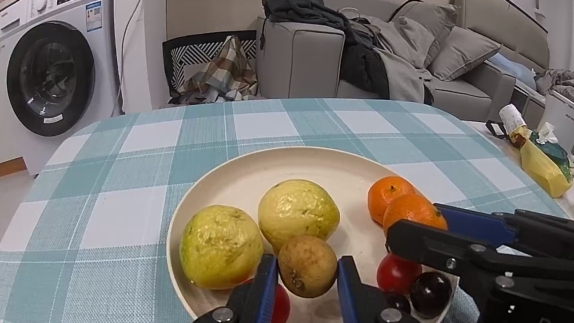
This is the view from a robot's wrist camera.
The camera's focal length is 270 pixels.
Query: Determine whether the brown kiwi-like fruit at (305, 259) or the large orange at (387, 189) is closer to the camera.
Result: the brown kiwi-like fruit
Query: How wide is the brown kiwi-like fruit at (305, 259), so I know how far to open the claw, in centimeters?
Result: 2.5 centimeters
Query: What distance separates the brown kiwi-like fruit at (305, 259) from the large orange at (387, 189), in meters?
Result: 0.112 meters
